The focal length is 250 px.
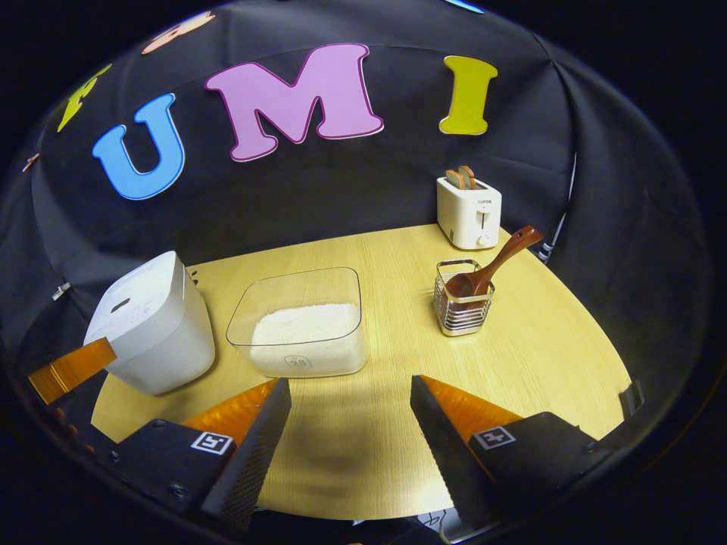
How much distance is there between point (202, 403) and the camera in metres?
0.296

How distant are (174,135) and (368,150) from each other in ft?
1.594

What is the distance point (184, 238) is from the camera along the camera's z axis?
60.9 cm

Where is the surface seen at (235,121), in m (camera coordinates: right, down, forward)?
(-0.271, -0.385, 0.386)

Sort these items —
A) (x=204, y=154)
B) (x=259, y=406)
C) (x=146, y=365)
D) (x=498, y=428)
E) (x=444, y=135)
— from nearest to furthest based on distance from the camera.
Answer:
(x=498, y=428), (x=259, y=406), (x=146, y=365), (x=204, y=154), (x=444, y=135)

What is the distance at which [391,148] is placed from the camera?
537 millimetres

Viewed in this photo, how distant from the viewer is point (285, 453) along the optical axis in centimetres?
22.9

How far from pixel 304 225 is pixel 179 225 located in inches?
15.43

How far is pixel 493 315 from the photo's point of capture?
398 mm

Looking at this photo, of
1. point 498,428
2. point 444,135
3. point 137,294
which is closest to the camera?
point 498,428

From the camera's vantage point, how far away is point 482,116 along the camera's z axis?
1.560 ft

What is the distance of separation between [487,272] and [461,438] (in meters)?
0.298

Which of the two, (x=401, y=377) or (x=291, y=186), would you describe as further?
(x=291, y=186)

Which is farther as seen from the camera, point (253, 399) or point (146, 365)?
point (146, 365)

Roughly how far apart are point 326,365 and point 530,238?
333mm

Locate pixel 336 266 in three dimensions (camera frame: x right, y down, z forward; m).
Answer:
(-0.068, -0.019, 0.617)

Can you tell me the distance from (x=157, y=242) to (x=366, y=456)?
0.866 meters

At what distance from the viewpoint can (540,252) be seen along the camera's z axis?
0.716 meters

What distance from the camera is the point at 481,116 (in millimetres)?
475

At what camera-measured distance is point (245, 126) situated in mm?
402

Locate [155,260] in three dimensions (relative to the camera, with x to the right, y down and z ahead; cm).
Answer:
(-45.3, -3.4, 39.4)

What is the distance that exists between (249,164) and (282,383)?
0.562 metres

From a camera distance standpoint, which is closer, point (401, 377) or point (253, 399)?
point (253, 399)
